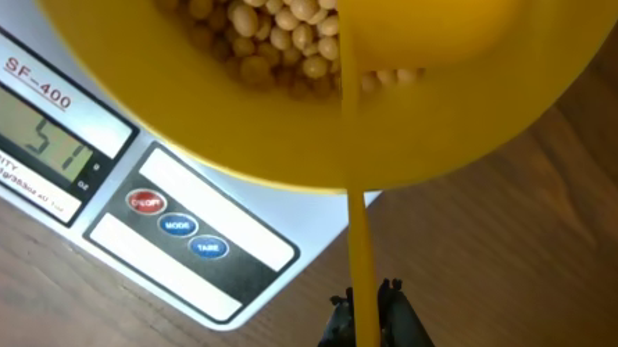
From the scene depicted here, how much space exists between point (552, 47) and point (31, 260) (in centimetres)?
21.8

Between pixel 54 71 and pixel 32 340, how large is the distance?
0.14 metres

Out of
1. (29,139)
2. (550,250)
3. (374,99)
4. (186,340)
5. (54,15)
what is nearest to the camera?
(54,15)

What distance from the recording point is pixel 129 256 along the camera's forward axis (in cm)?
18.7

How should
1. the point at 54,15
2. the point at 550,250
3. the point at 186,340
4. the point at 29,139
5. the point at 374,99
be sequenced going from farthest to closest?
1. the point at 186,340
2. the point at 550,250
3. the point at 29,139
4. the point at 374,99
5. the point at 54,15

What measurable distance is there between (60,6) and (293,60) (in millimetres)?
55

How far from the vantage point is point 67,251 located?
0.21m

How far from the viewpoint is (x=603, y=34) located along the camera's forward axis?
0.08 meters

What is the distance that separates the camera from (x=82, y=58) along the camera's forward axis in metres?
0.09

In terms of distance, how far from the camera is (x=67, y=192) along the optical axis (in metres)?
0.18

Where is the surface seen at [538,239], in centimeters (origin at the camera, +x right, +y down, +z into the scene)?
(10.4, 3.0, 19.3)

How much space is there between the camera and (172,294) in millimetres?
193

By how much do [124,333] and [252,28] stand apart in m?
0.17

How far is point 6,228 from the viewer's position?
20.4cm

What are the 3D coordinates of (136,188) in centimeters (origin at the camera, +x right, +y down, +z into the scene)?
(-6.2, 0.5, 17.3)

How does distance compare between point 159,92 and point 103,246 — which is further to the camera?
point 103,246

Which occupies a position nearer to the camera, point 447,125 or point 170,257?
point 447,125

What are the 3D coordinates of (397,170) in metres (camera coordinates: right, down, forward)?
(0.020, -0.001, 0.099)

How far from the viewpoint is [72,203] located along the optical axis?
0.589 feet

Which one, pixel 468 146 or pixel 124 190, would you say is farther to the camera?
pixel 124 190

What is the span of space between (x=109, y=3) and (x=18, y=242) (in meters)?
0.15

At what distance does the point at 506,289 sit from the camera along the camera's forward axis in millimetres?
204

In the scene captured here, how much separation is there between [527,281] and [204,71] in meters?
0.17
